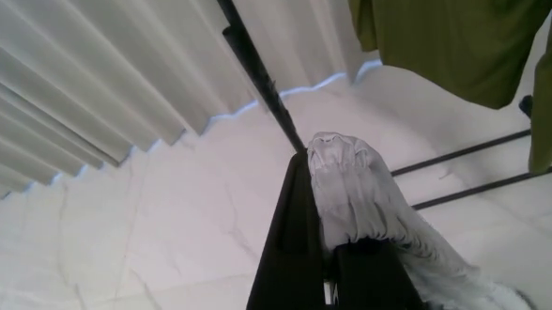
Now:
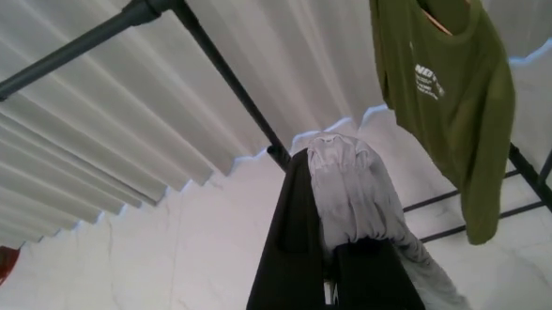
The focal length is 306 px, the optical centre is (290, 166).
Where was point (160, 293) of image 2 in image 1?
[111, 262]
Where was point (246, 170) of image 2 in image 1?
[222, 130]
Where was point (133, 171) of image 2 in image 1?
[91, 123]
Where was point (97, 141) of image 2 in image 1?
[44, 78]
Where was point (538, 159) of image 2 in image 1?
out of view
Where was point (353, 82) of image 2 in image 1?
[349, 25]
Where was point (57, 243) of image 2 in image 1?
[6, 208]
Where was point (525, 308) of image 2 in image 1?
[545, 286]
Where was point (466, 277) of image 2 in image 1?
[472, 249]
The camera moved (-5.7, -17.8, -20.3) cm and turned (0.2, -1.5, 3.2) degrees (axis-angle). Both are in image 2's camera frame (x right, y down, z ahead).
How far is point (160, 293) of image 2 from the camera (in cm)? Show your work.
Same point in image 1: (111, 262)
Lens distortion: small
With the camera's turn undone = (111, 262) rotated by (-0.2, 1.5, -3.2) degrees = (127, 271)
Disparity in x = 127 - 160 = -33 px
Pixels from centre = 127 - 290 = -163 px
Depth = (focal length * move right - pixels from centre * move ahead) / disparity = (306 * (-5.7) - (-163) * (-20.3)) / (-33) = (-1744.2 - 3308.9) / (-33) = -5053.1 / (-33) = 153.1 cm
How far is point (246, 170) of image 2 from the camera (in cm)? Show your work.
Same point in image 1: (222, 130)
Lens distortion: small
With the camera's turn undone = (222, 130) rotated by (-0.2, 1.5, -3.2) degrees = (229, 135)
Disparity in y = 135 - 170 = -35 px
Pixels from centre = 135 - 166 = -31 px
Depth = (focal length * move down - pixels from centre * move ahead) / disparity = (306 * (-17.8) - (-31) * (-20.3)) / (-35) = (-5446.8 - 629.3) / (-35) = -6076.1 / (-35) = 173.6 cm
